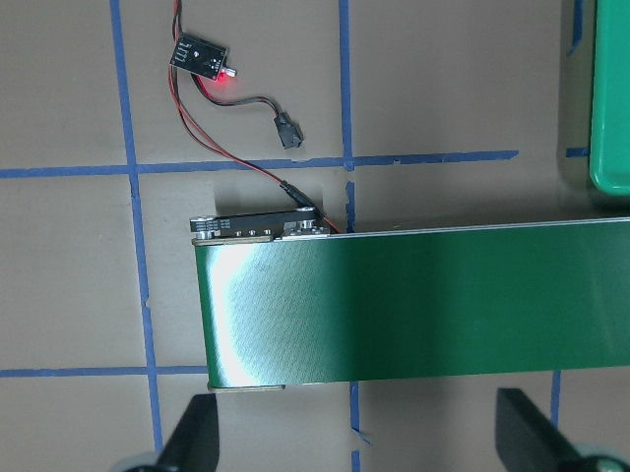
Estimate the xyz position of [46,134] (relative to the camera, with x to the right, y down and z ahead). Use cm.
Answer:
(-29.7, -11.4, 50.0)

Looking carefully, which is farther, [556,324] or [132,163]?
[132,163]

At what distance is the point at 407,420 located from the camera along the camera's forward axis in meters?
0.551

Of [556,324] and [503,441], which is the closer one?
[503,441]

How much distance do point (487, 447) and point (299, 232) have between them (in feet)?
1.174

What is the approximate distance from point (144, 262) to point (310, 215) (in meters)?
0.205

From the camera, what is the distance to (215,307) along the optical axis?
1.485ft

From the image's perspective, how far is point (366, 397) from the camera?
1.793 feet

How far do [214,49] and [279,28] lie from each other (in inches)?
2.83

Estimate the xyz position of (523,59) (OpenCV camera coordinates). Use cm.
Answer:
(21.7, -18.9, 48.2)

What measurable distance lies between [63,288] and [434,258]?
419 mm

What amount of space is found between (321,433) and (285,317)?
192 millimetres

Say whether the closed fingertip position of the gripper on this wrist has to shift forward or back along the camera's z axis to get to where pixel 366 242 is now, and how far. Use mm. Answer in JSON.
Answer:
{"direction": "forward", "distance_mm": 282}

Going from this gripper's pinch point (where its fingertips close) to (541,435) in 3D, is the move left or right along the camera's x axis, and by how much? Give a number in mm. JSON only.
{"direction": "right", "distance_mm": 44}

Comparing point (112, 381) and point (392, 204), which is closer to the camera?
point (392, 204)

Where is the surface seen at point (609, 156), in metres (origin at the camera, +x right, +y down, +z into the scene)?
(0.317, -0.088, 0.494)

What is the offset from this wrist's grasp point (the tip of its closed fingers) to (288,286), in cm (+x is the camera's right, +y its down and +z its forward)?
(-4.1, -0.9, 28.9)

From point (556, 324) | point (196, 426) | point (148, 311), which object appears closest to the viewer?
point (196, 426)

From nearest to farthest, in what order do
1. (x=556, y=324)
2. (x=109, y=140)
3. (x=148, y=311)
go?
1. (x=556, y=324)
2. (x=109, y=140)
3. (x=148, y=311)

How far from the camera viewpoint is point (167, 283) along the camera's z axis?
52.7 cm

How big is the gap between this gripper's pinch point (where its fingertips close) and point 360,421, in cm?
42.7

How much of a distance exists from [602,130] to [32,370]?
696 mm

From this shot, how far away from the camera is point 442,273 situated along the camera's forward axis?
445 mm

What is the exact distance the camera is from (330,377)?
0.461 meters

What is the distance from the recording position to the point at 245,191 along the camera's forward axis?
50.8 centimetres

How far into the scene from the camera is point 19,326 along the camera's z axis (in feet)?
1.765

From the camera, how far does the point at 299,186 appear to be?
19.94 inches
